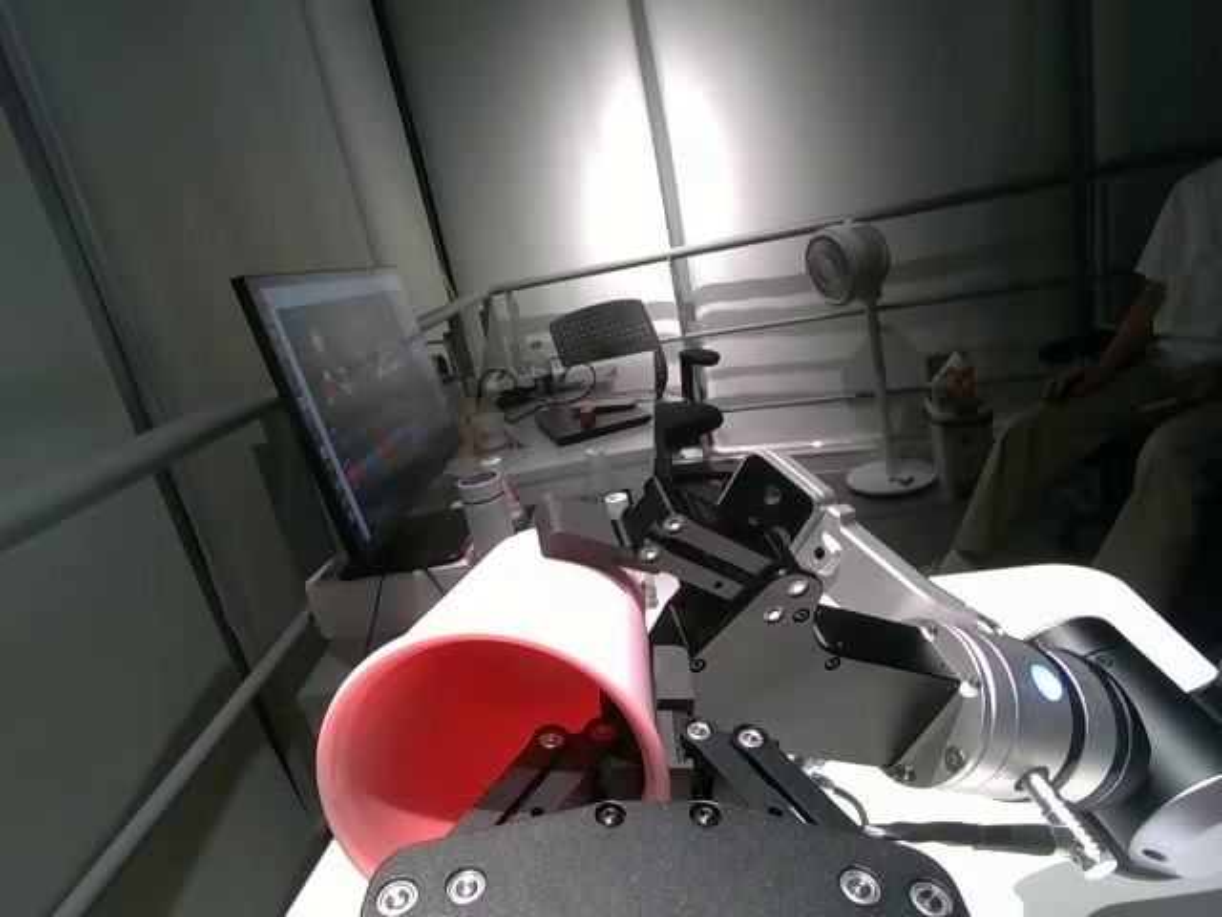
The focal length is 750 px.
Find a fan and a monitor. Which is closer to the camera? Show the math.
Fan: pixel (846, 256), depth: about 247.4 cm
Monitor: pixel (337, 333), depth: about 104.1 cm
Compare the depths: 104.1 < 247.4
Closer: monitor
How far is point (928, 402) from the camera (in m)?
2.599
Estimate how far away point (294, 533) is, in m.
1.221
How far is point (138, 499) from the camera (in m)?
1.104
